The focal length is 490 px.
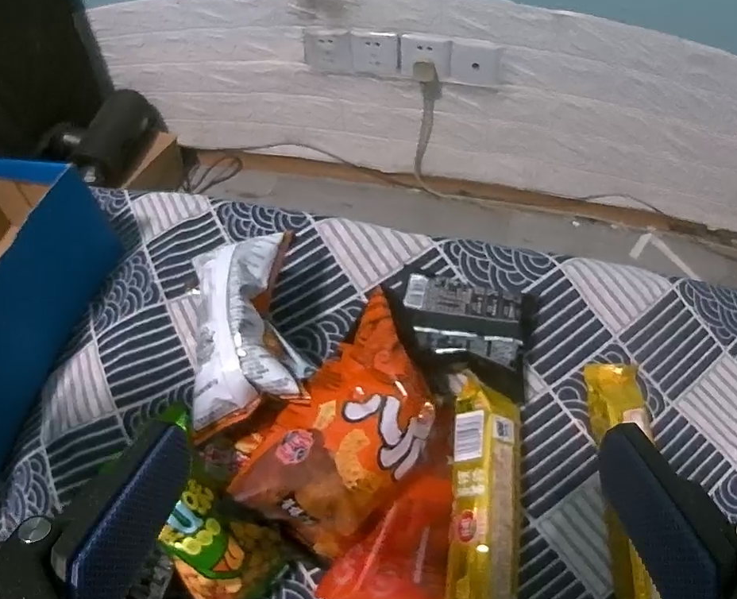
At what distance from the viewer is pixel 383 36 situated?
0.720 m

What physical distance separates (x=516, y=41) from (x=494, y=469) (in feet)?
2.157

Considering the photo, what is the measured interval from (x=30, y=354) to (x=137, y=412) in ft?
0.366

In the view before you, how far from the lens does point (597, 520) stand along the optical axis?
0.287 m

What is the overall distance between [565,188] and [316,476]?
0.811m

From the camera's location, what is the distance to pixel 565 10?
596 mm

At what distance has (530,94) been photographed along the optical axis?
0.737 metres

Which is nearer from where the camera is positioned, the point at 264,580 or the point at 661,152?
the point at 264,580

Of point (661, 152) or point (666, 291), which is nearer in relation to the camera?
point (666, 291)

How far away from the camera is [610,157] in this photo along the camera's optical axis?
785 millimetres

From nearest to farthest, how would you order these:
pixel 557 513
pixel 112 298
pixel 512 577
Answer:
pixel 512 577 < pixel 557 513 < pixel 112 298

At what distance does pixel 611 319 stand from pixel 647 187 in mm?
602

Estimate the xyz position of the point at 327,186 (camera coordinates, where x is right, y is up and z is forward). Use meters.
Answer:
(-0.086, 0.233, 0.993)

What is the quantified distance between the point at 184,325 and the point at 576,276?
32.1 cm

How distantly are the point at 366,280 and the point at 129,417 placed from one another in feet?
0.716

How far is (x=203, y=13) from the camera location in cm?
75.2

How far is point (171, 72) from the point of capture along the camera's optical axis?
0.880m

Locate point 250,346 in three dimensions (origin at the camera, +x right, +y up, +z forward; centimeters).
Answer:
(-6.9, -2.7, 27.9)

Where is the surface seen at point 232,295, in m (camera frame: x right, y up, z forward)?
(-0.084, 0.002, 0.294)

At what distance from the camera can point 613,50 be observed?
62.0 centimetres

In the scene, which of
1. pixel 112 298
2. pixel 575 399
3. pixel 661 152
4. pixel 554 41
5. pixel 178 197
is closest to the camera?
pixel 575 399

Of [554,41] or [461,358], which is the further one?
[554,41]

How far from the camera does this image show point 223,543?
0.230 meters
